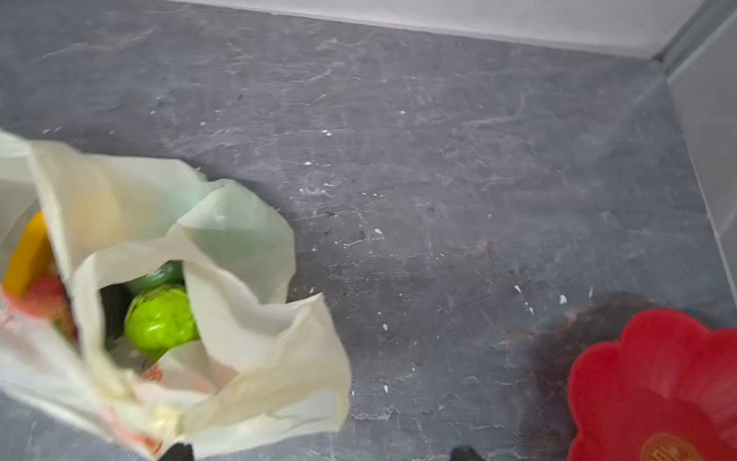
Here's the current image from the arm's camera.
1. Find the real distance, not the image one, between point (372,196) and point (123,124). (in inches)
13 in.
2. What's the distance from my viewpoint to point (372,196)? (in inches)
17 in.
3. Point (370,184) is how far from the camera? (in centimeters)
45 cm.
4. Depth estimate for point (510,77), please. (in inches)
22 in.
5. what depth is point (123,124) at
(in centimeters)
45 cm.
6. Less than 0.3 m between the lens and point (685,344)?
Nope.
